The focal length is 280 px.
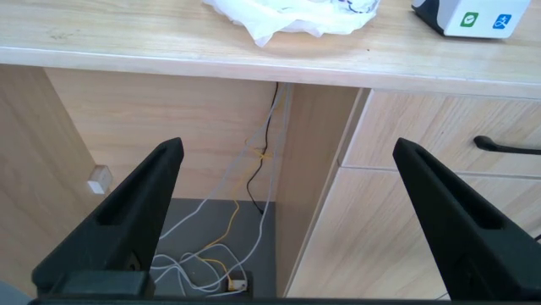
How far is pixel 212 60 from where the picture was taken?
31.1 centimetres

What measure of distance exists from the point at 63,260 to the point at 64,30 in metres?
0.38

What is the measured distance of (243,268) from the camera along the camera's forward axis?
106.7 cm

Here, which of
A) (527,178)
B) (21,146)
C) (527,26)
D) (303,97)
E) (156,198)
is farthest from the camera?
(21,146)

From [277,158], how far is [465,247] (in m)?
0.96

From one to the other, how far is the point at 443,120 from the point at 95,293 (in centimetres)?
41.8

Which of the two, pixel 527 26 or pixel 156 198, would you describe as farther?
pixel 527 26

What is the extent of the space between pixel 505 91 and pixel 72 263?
1.441 feet

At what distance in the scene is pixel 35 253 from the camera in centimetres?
82.5

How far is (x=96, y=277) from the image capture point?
0.07 metres

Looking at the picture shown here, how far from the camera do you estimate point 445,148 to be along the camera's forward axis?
1.346 feet

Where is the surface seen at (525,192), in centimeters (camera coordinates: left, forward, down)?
(-48.9, 50.7, 6.3)

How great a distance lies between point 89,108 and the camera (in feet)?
2.95

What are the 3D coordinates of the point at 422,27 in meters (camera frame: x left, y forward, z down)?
(-0.216, 0.371, -0.179)

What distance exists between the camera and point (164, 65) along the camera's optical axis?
31.2 cm

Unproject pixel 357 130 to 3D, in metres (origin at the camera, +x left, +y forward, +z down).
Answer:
(-0.125, 0.368, -0.037)

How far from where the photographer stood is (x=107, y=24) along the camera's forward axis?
1.151ft

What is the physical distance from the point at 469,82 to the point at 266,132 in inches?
26.62

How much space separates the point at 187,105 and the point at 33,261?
641 millimetres

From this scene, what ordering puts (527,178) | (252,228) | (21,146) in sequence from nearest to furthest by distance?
(527,178) < (21,146) < (252,228)

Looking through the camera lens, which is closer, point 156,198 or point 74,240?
point 74,240

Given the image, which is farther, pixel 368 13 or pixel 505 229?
pixel 368 13

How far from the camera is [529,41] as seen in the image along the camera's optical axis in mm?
358
